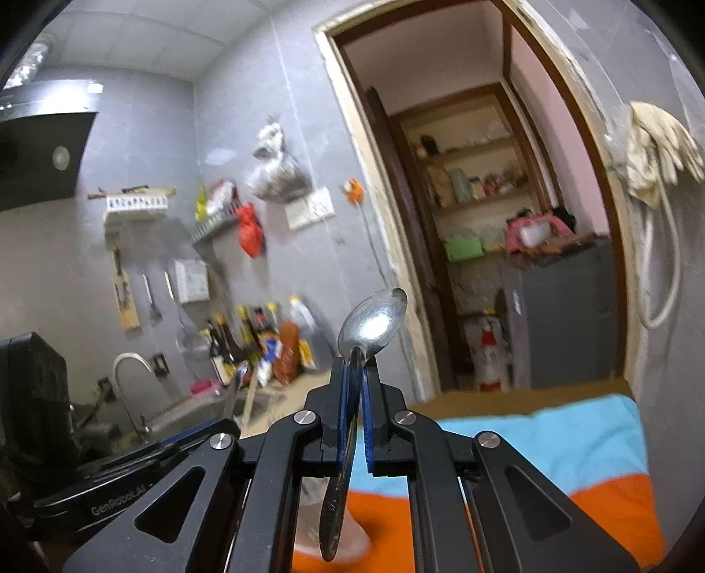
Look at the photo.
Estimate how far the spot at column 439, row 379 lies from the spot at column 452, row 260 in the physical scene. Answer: Roughly 114.2 centimeters.
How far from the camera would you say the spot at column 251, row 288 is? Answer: Roughly 100.5 centimeters.
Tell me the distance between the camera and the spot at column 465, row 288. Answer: Roughly 185.8 centimeters.
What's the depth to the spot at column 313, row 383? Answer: Roughly 76.4 centimeters.
